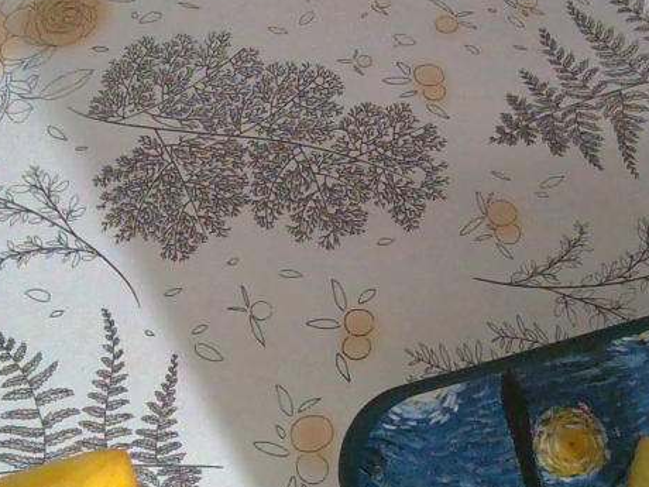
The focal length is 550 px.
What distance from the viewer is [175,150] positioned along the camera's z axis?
0.202m

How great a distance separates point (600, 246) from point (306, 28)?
0.443 feet

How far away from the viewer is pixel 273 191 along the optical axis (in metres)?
0.193

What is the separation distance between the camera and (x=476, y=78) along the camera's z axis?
0.668 ft

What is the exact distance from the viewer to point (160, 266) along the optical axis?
0.187 metres

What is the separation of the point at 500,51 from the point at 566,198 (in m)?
0.064

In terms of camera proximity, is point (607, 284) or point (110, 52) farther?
point (110, 52)

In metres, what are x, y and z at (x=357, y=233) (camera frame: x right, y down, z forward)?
(0.011, -0.003, 0.186)

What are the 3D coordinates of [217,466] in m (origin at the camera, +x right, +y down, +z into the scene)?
(-0.032, 0.067, 0.164)

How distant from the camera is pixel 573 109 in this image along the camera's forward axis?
19.7cm

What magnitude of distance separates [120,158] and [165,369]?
7.7cm

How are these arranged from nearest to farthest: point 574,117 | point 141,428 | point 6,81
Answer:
point 141,428 < point 574,117 < point 6,81

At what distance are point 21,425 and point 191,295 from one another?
0.208ft

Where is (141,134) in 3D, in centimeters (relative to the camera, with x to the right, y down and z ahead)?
(-6.5, -3.9, 20.5)

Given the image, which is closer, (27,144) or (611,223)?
(611,223)

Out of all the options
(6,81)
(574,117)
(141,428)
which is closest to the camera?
(141,428)

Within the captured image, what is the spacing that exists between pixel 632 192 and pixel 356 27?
11.9 centimetres

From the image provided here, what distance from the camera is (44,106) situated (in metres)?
0.211

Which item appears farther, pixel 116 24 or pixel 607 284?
pixel 116 24

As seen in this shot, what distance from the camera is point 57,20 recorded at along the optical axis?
0.736 ft

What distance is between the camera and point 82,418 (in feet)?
0.564

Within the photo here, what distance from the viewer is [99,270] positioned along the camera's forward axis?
7.40 inches

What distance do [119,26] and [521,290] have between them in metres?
0.180
